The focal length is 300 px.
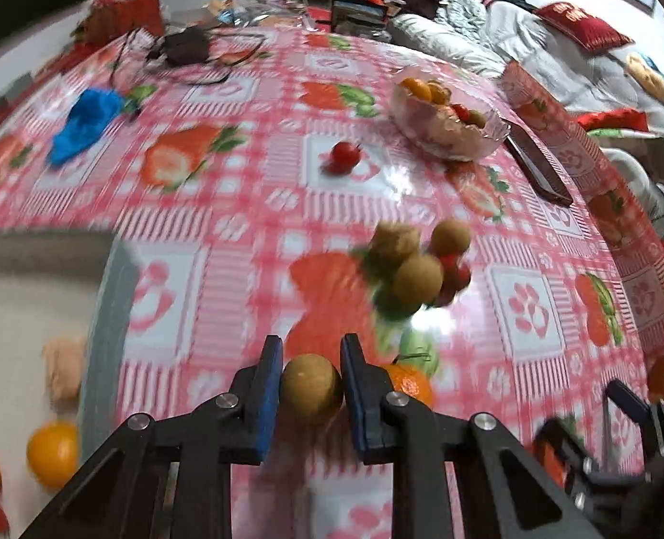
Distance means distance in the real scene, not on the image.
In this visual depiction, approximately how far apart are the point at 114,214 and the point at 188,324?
0.101 metres

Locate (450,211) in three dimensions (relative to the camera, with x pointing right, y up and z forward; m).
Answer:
(0.091, 0.044, 0.209)

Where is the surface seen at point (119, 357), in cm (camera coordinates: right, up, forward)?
(-10.0, -4.2, 10.8)

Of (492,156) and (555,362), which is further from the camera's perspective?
(492,156)

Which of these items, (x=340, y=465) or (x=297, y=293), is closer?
(x=340, y=465)

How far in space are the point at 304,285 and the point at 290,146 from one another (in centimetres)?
12.1

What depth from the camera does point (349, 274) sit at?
0.163m

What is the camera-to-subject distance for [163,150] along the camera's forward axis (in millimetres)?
192

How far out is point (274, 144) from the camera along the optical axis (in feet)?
0.696

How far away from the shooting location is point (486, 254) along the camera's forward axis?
0.193 metres

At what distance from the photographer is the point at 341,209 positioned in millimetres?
187

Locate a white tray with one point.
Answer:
(20, 307)

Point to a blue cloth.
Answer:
(85, 120)

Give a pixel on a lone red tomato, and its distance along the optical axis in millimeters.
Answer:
[345, 154], 198 millimeters

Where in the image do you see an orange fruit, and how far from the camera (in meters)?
(408, 382), 0.110 meters

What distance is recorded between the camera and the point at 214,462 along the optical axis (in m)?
0.050

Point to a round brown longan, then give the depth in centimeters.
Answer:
(310, 387), 9.6 centimeters

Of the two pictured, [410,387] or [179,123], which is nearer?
[410,387]

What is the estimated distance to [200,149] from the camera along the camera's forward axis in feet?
0.646

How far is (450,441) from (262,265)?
12.4cm

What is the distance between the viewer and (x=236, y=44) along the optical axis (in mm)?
353
